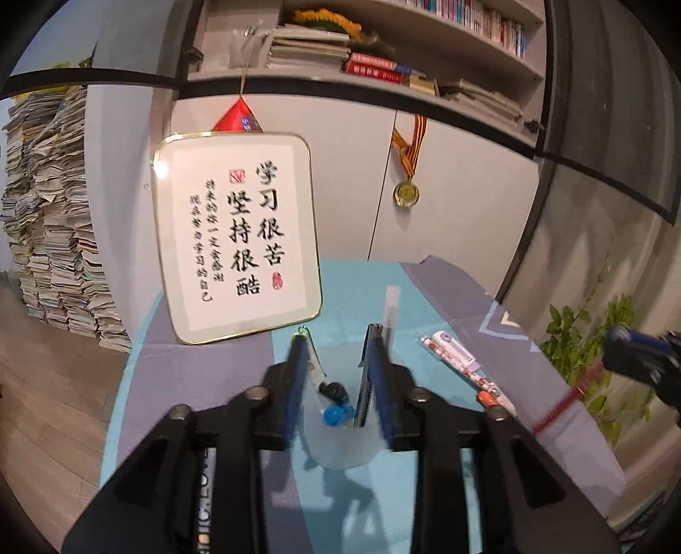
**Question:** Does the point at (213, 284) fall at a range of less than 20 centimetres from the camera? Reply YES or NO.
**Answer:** NO.

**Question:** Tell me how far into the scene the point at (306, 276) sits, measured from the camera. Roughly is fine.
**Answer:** Approx. 32 centimetres.

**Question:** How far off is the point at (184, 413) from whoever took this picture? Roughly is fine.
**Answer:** Approx. 6 centimetres.

